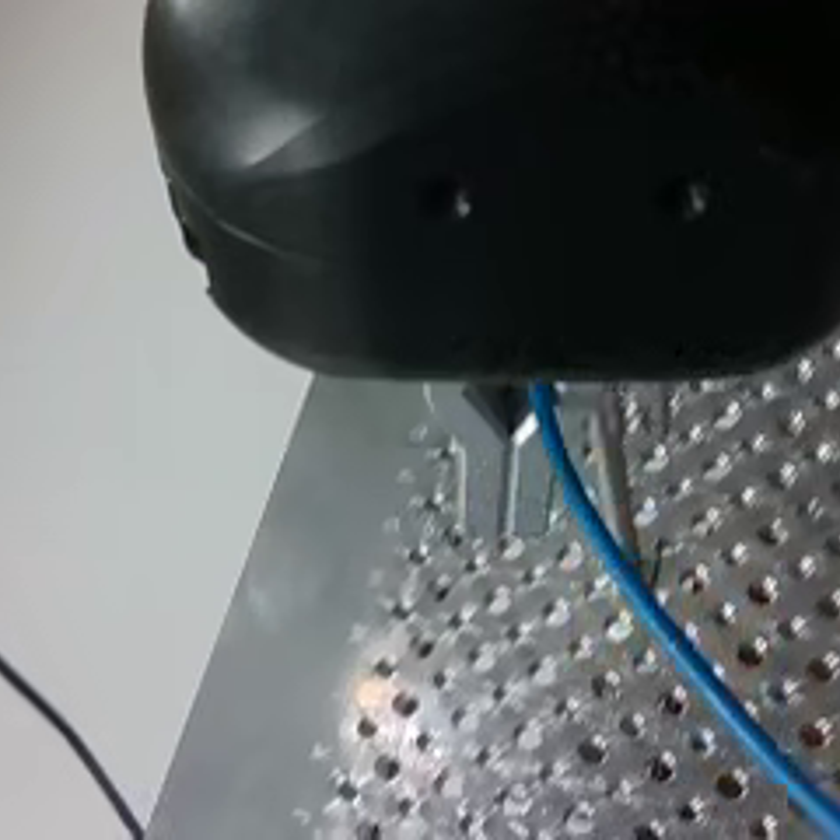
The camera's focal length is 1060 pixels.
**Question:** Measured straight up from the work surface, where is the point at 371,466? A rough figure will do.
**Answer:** about 0.00 m

